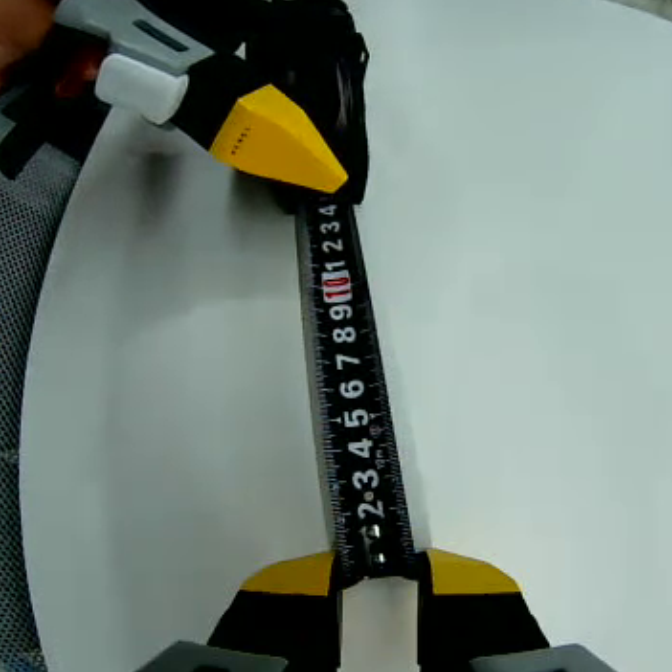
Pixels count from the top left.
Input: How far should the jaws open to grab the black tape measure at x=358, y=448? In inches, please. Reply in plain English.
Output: Looks like 0.9 inches.
